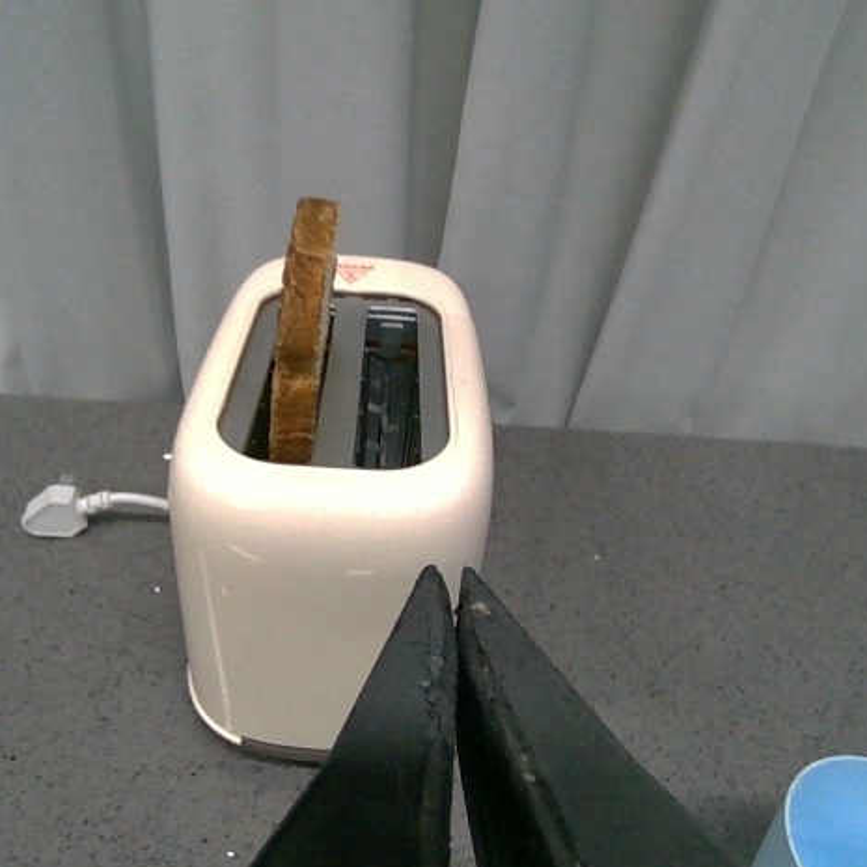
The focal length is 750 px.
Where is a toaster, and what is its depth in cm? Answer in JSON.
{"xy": [302, 558], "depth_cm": 26.8}
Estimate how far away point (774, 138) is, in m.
0.44
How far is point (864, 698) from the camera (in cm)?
40.1
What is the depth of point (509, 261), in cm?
51.0
